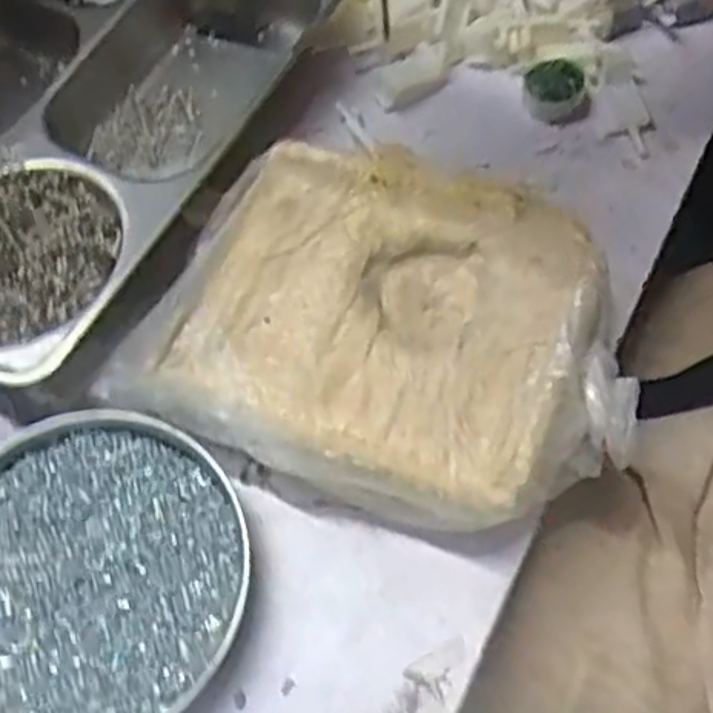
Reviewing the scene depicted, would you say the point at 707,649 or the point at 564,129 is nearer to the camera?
the point at 707,649

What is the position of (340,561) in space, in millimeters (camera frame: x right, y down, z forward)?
(-7, 89, 400)

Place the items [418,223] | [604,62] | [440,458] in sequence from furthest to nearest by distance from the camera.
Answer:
[604,62]
[418,223]
[440,458]

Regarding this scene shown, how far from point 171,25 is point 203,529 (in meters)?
0.31

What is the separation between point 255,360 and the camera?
41.5 cm

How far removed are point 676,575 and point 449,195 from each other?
0.21m

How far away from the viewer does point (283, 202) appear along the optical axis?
0.46 metres

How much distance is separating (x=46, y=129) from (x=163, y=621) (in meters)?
0.26

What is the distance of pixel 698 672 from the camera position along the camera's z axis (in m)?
0.40

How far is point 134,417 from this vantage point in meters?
0.41

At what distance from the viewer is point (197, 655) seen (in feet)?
1.22

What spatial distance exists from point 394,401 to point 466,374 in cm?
3.4

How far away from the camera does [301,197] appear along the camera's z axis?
455 millimetres

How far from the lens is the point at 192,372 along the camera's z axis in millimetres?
412

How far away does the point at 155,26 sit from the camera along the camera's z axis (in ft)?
1.74

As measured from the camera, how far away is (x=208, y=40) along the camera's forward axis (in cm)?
54.2

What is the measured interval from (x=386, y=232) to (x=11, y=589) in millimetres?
232

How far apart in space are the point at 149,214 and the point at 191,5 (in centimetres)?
17.1

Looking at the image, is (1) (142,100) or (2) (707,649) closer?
(2) (707,649)

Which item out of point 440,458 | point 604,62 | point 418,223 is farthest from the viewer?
point 604,62

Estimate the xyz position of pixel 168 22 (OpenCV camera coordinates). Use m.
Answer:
(-0.110, -0.196, 0.536)

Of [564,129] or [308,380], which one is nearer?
[308,380]

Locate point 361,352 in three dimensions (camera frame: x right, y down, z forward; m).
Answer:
(0.003, -0.002, 0.414)
